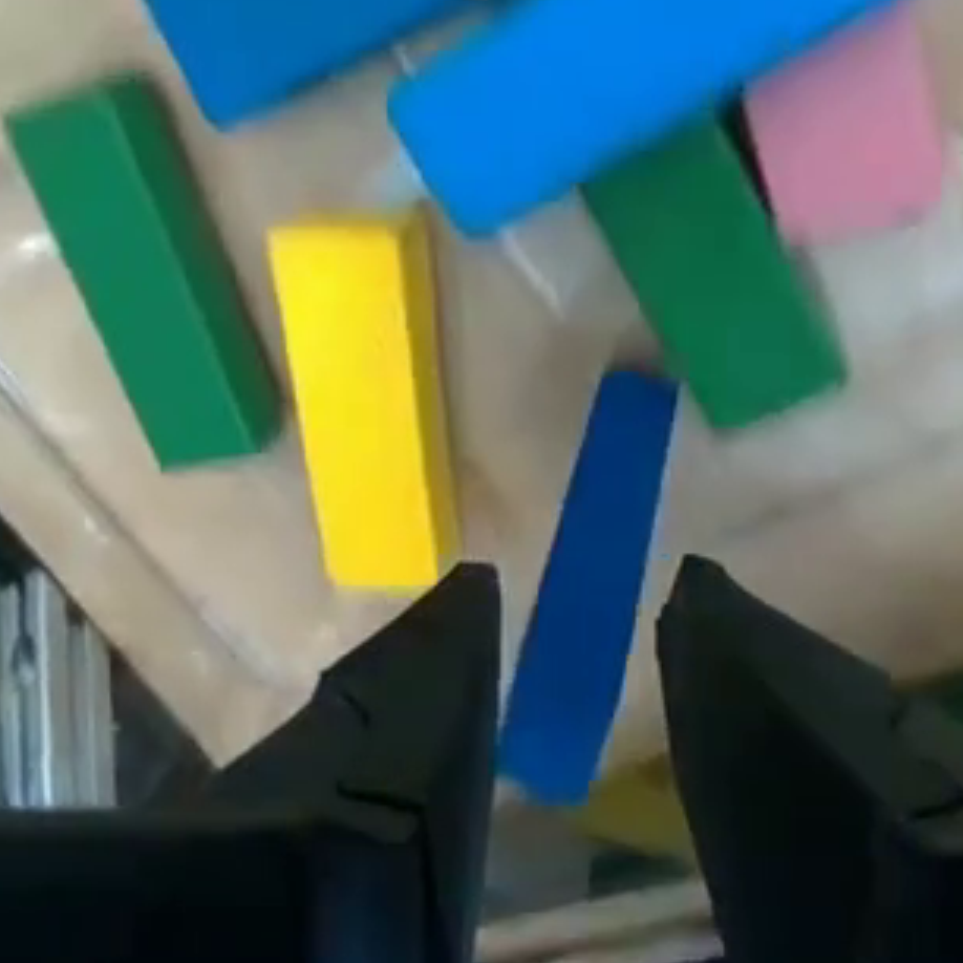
Question: Would shoving the green block @ x=99, y=152 rightward bring it closer to the middle of the picture?
Answer: yes

Question: For someone facing the camera, would it be right to tell them the green block @ x=99, y=152 is on their left compared to the pink bar @ x=841, y=111?
Answer: no

Question: A hand reaching in from which edge of the photo is more likely to knock the pink bar @ x=841, y=111, left or right?
Answer: right

